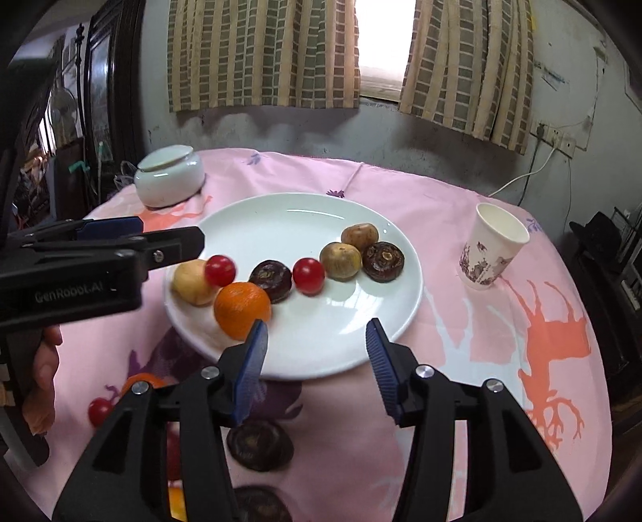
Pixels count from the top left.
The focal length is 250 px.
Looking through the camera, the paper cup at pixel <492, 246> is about 0.203 m away.
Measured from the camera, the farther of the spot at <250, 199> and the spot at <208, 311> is the spot at <250, 199>.
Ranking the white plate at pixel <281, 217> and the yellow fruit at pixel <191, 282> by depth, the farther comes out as the white plate.
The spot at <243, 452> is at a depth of 0.115 m.
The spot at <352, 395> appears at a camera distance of 0.166 m.
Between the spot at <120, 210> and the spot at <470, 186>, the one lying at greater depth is the spot at <470, 186>.
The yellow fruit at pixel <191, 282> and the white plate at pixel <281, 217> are 0.159 m apart.
